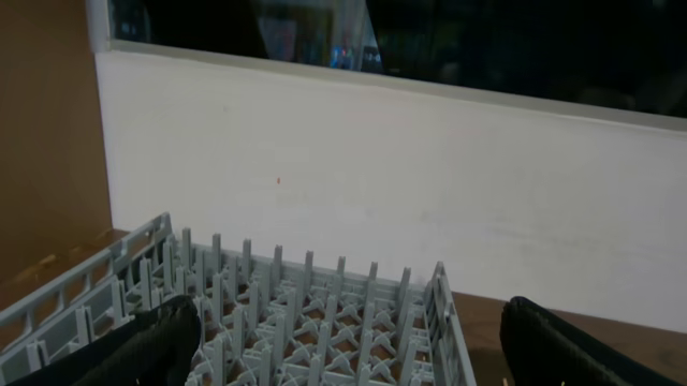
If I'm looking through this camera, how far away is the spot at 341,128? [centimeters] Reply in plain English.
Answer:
It's 61.0 centimeters away.
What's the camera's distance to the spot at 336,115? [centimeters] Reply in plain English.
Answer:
About 60.5 centimeters from the camera.
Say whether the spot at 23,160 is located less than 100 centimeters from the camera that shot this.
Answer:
yes
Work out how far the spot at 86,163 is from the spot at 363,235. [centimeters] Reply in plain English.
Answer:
It's about 53.1 centimeters.
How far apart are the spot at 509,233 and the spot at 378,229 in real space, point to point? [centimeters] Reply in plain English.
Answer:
Approximately 23.7 centimeters.
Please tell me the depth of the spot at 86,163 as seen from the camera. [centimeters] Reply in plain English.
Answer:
63.8 centimeters from the camera.
